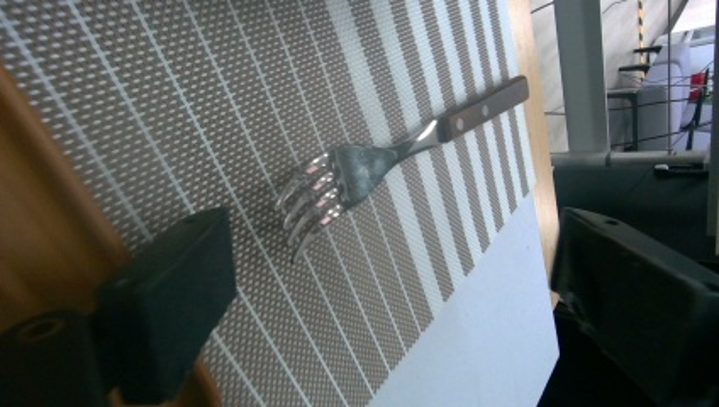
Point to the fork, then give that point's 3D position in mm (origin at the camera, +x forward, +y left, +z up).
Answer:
(373, 167), at (146, -6, 14)

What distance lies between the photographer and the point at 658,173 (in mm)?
2225

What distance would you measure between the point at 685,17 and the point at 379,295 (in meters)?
4.026

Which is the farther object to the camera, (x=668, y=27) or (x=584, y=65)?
(x=668, y=27)

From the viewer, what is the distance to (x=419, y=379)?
0.187 meters

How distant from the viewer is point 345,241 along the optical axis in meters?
0.140

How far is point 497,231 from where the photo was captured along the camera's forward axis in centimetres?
23.8

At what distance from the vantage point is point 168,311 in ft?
0.198

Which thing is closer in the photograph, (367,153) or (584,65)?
(367,153)

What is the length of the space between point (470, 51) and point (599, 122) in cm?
257.6

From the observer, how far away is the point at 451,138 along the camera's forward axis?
0.181 meters

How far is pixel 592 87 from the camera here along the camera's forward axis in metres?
2.155

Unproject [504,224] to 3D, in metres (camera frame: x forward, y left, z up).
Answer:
(0.246, -0.097, -0.014)

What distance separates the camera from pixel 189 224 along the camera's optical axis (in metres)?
0.080

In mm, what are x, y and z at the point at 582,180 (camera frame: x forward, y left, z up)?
(2435, -1485, 149)

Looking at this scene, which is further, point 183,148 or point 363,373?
point 363,373

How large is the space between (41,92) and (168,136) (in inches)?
0.99
